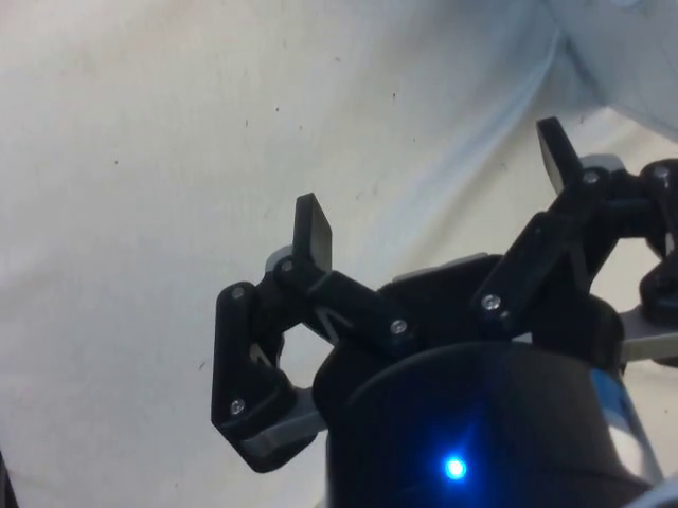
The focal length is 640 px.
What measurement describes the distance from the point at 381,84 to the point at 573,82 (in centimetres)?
16.5

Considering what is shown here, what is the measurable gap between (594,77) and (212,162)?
333mm

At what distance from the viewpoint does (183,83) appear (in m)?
0.531

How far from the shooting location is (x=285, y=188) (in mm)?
577

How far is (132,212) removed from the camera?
575 millimetres

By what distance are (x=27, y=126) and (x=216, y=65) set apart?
0.541 ft

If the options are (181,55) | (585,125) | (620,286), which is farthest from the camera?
(620,286)

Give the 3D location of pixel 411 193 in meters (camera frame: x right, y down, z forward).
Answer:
(0.064, -0.066, 0.587)

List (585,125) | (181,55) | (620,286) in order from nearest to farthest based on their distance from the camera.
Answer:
(181,55) → (585,125) → (620,286)

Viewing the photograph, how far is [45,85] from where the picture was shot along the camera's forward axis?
522 millimetres

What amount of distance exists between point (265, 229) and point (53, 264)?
194mm

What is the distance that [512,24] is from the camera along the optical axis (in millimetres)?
532

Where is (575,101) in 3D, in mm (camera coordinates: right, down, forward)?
(204, -143, 564)

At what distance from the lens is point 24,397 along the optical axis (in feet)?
2.129

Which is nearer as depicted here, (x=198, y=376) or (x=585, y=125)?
(x=585, y=125)

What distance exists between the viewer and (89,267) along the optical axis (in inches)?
23.40

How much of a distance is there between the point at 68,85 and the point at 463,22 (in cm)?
32.4

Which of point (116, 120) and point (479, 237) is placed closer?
point (116, 120)

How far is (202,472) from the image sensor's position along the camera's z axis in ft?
2.333

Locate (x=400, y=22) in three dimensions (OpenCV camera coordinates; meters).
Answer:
(0.048, -0.196, 0.524)

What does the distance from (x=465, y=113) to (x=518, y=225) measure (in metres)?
0.123

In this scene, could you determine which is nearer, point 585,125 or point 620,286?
point 585,125

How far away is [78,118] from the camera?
0.536 meters
